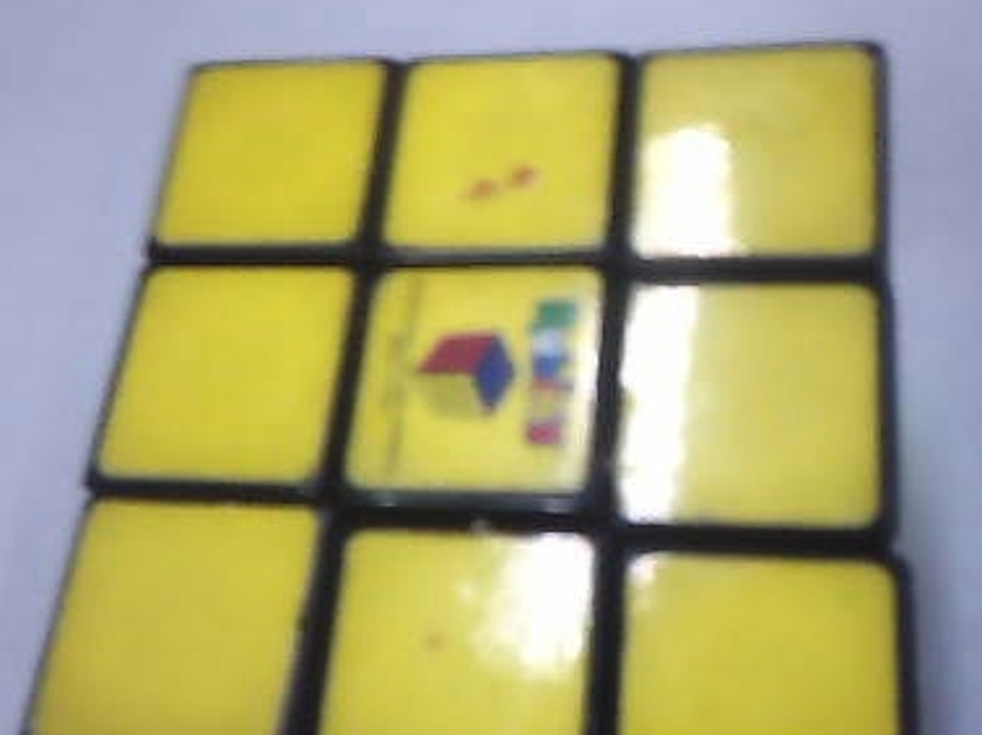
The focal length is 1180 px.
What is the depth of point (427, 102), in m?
0.095
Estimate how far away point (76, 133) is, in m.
0.171
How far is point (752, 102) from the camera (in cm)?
9.0
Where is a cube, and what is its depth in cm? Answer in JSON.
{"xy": [762, 663], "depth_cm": 7.4}
